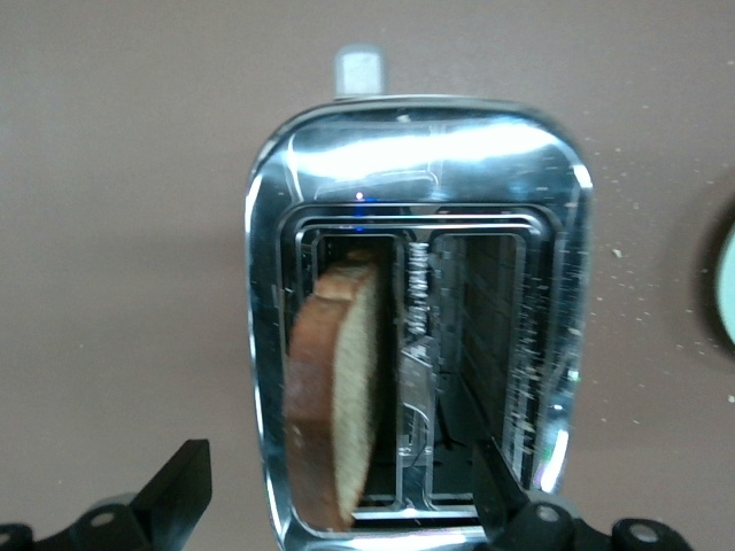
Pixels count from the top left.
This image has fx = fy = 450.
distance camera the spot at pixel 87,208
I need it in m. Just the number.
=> 0.356
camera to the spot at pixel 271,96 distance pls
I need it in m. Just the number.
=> 0.338
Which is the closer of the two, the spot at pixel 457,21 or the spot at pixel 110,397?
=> spot at pixel 457,21
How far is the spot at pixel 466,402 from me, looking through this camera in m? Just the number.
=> 0.247
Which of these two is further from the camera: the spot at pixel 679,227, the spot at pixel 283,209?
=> spot at pixel 679,227
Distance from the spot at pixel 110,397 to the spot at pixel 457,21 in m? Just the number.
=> 0.428
